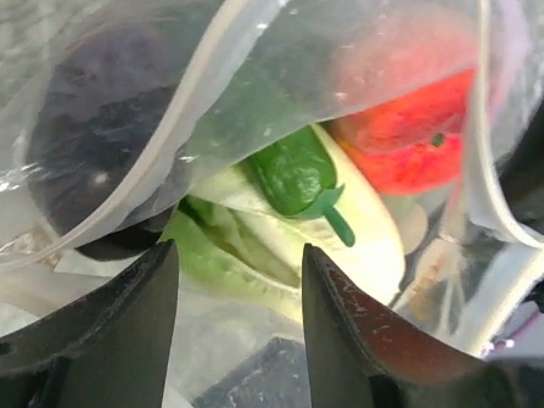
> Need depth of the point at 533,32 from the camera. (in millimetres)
It's about 514 mm away.
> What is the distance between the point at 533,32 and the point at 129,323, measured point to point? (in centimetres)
I get 54 cm.
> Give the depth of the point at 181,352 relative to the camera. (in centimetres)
Its depth is about 32 cm.
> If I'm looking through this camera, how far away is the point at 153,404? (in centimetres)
The camera is 11 cm from the point at 153,404.
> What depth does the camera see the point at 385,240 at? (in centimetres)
21 cm or so.
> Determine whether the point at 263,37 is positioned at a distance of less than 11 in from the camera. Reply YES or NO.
YES.
